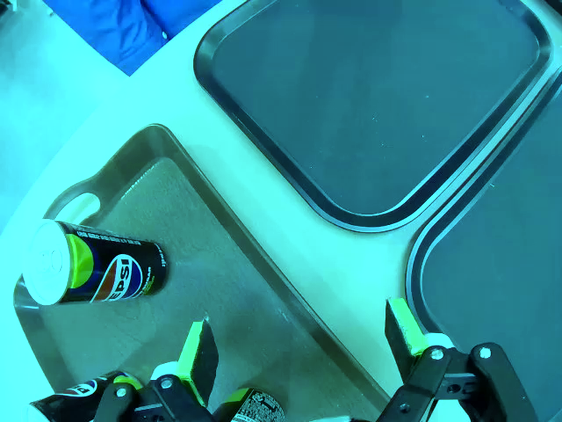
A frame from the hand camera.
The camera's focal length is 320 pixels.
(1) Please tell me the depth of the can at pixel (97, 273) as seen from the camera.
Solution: 6.7 in.
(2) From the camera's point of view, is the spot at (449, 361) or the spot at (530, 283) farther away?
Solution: The spot at (530, 283).
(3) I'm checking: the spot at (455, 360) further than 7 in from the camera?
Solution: No.
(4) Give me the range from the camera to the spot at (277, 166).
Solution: 9.8 in.
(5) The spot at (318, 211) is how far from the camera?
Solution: 9.5 in.
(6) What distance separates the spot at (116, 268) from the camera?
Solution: 7.4 in.
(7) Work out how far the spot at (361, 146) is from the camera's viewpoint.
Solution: 9.7 in.
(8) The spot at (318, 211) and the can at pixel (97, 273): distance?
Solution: 6.4 in.
